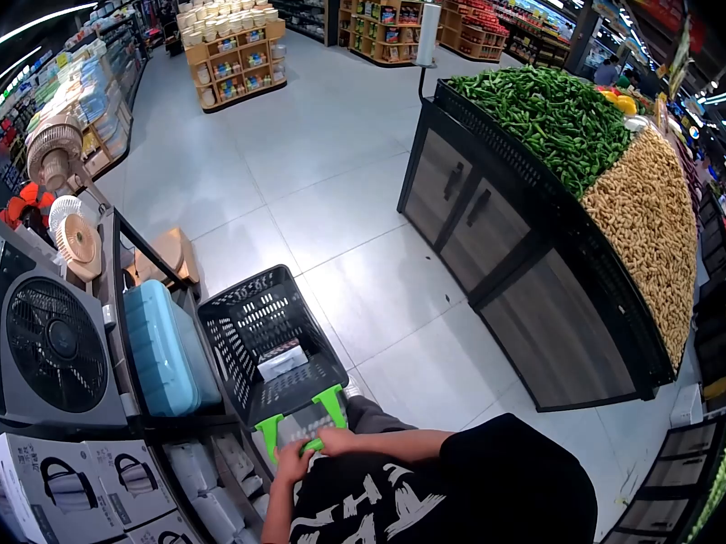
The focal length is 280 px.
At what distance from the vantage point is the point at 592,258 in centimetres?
75.0

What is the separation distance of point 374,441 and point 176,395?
2.423ft

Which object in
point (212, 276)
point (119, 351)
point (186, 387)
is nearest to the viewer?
point (119, 351)

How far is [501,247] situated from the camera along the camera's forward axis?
1.161m

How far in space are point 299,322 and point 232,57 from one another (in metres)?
3.023

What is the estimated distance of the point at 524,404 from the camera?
4.377 feet

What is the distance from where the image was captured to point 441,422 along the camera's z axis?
1317mm

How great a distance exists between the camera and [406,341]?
4.899 ft

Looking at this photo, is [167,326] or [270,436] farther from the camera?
[167,326]

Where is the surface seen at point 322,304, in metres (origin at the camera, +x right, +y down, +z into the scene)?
(-0.228, 0.182, 1.545)

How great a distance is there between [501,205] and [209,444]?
146.2 centimetres

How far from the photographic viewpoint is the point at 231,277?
1.620 meters

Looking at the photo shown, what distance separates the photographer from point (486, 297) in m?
1.427

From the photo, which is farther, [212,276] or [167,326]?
[212,276]

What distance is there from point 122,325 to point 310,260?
3.814ft

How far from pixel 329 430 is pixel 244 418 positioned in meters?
0.402

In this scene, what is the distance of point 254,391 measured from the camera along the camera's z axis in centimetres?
100.1

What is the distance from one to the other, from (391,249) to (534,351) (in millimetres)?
1052

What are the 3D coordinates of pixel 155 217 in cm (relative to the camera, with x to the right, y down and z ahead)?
(-176.3, -47.0, 186.9)

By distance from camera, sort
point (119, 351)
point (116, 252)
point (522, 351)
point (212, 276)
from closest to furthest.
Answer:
1. point (119, 351)
2. point (116, 252)
3. point (522, 351)
4. point (212, 276)

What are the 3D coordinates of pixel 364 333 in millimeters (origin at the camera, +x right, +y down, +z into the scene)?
(11, 328, 1471)

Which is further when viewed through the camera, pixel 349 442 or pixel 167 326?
pixel 167 326

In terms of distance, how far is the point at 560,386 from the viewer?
111.2 centimetres
